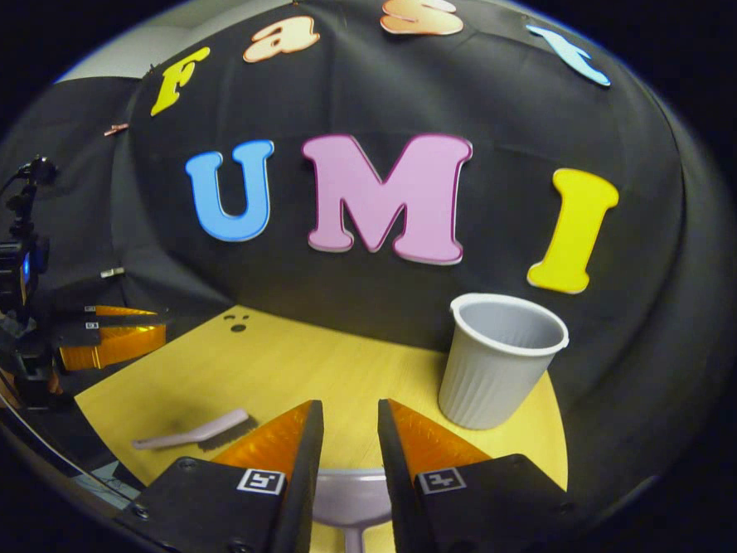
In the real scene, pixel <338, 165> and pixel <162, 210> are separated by 61.7cm, point to point.
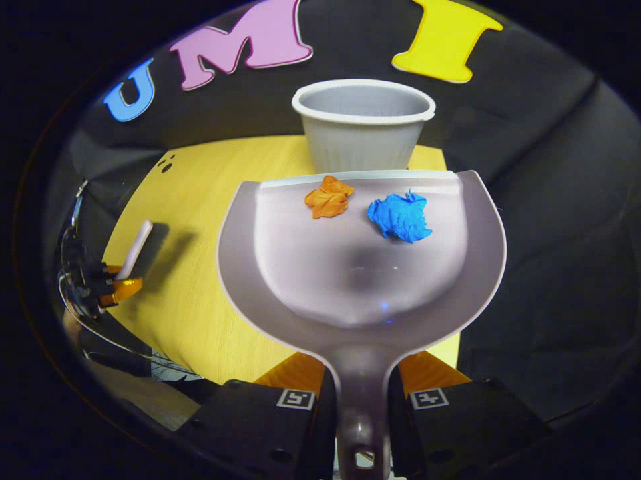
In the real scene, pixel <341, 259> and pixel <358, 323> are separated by 5.8cm, point to point.
